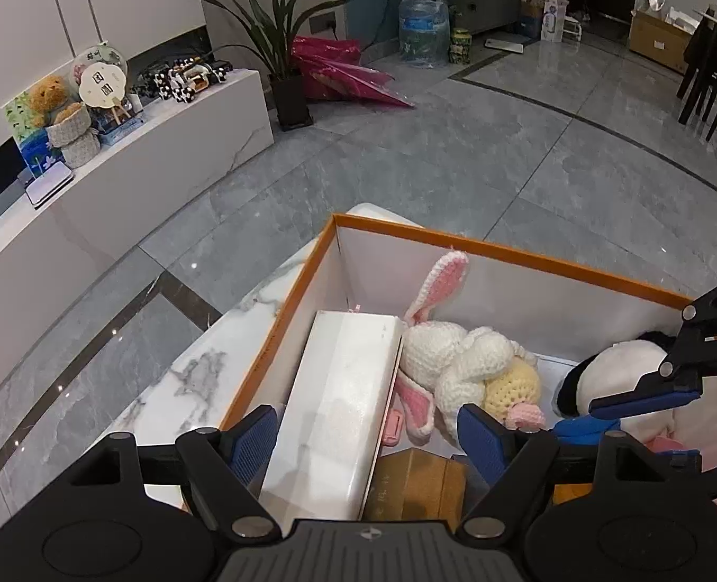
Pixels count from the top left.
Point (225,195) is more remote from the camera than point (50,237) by 12.5 inches.
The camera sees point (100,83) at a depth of 30.8 inches.
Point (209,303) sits 34.4 inches from the camera.
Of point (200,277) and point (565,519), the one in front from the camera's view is point (565,519).
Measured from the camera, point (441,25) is 61.7 inches away.
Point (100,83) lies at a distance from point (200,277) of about 24.9 inches.
